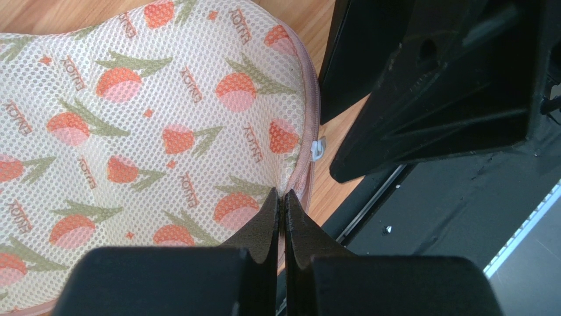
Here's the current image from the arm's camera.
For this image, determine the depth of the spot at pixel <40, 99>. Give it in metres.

About 0.170 m from the camera.

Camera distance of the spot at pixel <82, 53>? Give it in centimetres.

Around 16.7 cm.

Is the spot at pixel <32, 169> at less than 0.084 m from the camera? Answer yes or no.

No.

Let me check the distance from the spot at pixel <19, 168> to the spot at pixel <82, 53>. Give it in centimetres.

I'd say 8.0 cm.

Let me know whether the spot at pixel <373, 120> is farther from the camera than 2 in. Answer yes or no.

Yes.

